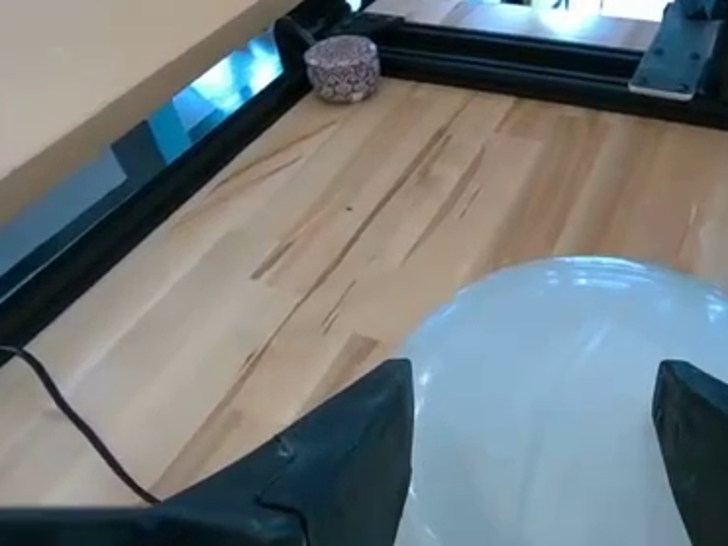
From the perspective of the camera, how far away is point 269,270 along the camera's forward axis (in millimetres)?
413

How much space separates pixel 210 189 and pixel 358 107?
0.140 metres

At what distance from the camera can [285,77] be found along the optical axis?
552 millimetres

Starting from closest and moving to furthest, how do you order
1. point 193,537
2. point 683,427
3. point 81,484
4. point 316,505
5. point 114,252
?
point 193,537
point 316,505
point 683,427
point 81,484
point 114,252

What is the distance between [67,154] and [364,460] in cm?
41.5

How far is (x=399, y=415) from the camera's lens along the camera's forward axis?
0.093m

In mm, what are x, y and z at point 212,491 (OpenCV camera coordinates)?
(-15, 22, 66)

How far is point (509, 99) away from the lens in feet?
1.662

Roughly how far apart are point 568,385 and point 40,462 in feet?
1.049

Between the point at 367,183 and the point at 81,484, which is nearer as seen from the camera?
the point at 81,484

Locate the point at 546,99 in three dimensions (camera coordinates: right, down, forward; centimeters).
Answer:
(14.7, -14.0, 49.7)

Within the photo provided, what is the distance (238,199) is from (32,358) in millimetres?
161

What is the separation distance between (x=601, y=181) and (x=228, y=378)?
272mm

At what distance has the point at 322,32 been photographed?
1.884 feet

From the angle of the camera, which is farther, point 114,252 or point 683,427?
point 114,252

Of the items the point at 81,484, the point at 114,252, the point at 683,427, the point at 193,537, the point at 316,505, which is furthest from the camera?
the point at 114,252

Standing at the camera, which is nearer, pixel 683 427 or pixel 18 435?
pixel 683 427

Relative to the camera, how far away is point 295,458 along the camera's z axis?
7.2 centimetres

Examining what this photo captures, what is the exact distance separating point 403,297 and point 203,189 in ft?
0.618

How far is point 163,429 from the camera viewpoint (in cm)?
35.1

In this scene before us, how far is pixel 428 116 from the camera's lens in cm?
50.5

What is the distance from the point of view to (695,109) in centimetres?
43.6

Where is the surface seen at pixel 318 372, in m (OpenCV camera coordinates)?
(-0.023, 0.054, 0.354)
